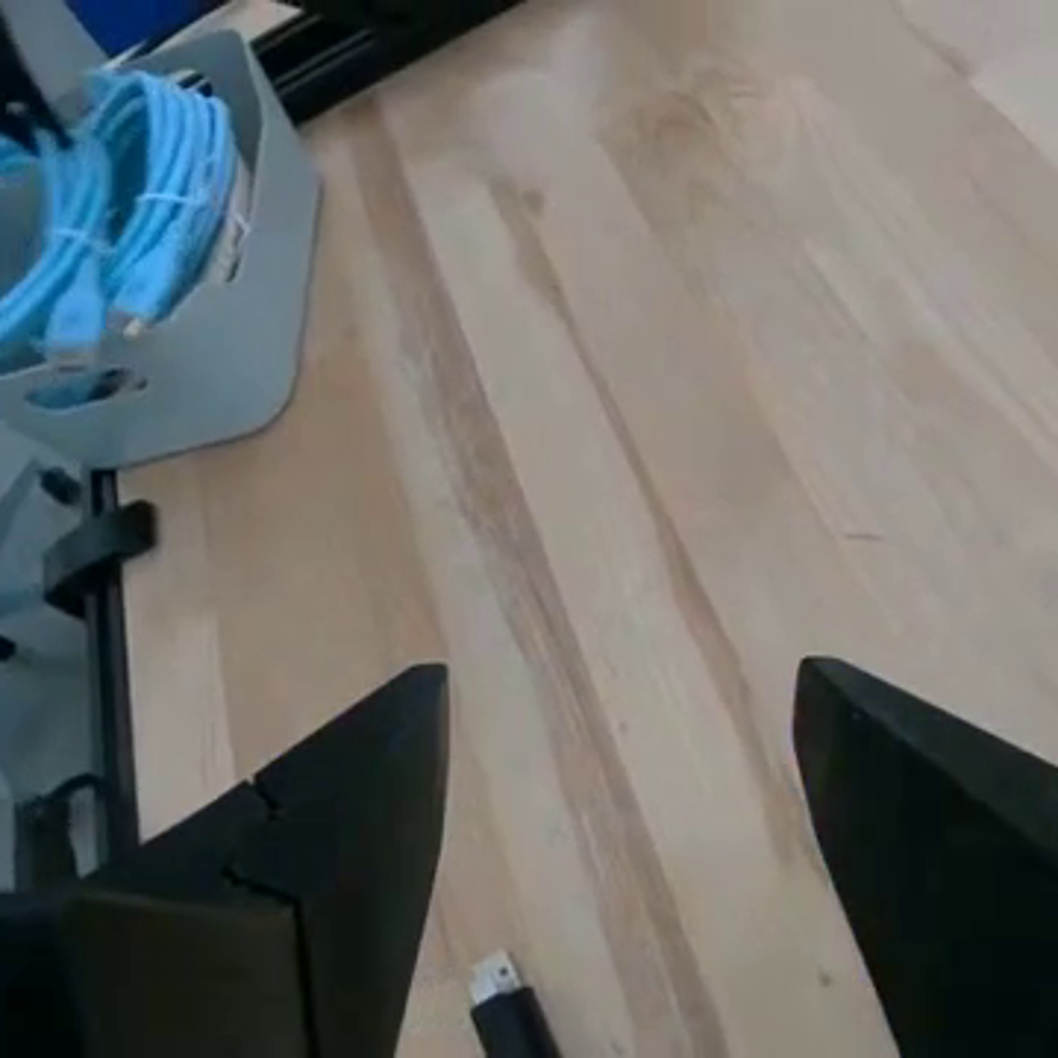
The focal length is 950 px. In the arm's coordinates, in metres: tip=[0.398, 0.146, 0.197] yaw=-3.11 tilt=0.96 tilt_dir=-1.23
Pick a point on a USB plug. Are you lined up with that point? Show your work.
USB plug: at (506, 1009)
Where the gripper would land if lowered vertically: (841, 928)
Offset right in the picture ≈ -0.093 m
Offset up in the picture ≈ -0.019 m
Picture right, in the arm's axes = (cos(yaw), sin(yaw)) = (cos(-3.11), sin(-3.11)) = (-1.000, -0.032)
Picture up, in the arm's axes = (-sin(yaw), cos(yaw)) = (0.032, -1.000)
Move = offset right × picture right + offset up × picture up = -0.093 × (-1.000, -0.032) + (-0.019) × (0.032, -1.000) = (0.092, 0.022) m
New position = tip + move = (0.398, 0.146) + (0.092, 0.022) = (0.490, 0.168) m
Distance to move = √(0.092² + 0.022²) = 0.095 m
Lined up (within 0.02 m)? 0.095 ≥ 0.02, so no
